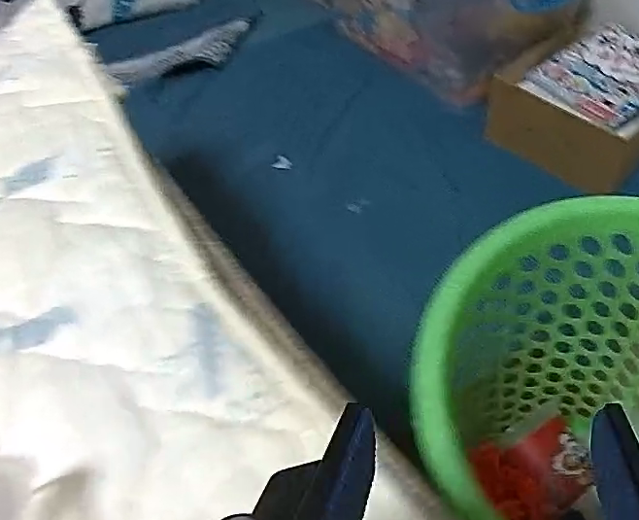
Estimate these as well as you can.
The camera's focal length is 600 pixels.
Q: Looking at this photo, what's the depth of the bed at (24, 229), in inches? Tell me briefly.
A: From the lens, the bed at (24, 229) is about 12.1in away.
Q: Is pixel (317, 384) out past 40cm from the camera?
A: no
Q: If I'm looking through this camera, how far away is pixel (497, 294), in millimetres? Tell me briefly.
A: The camera is separated from pixel (497, 294) by 338mm.
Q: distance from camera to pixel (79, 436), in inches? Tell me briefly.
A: Looking through the camera, pixel (79, 436) is about 8.7in away.
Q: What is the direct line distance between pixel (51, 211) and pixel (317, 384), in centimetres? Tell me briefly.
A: Measured in 3D, the distance from pixel (51, 211) to pixel (317, 384) is 18.5cm.
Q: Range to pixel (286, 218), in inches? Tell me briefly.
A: Measured from the camera, pixel (286, 218) is 29.5in away.
